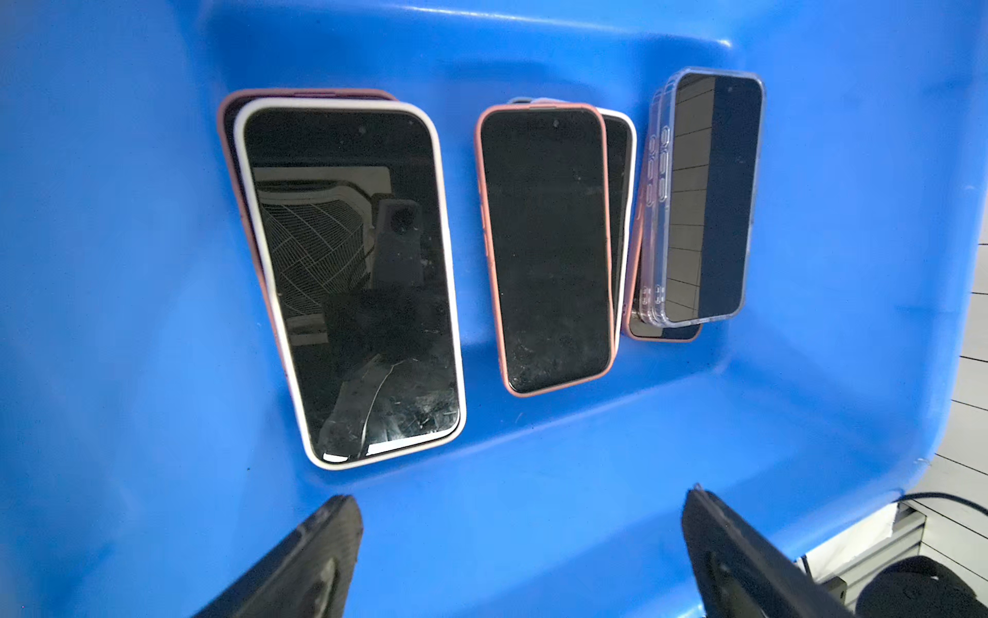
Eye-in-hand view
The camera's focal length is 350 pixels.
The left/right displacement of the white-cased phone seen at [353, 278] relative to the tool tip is 6.7 centimetres left.
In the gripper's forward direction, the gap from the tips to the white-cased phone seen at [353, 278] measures 7.9 centimetres.
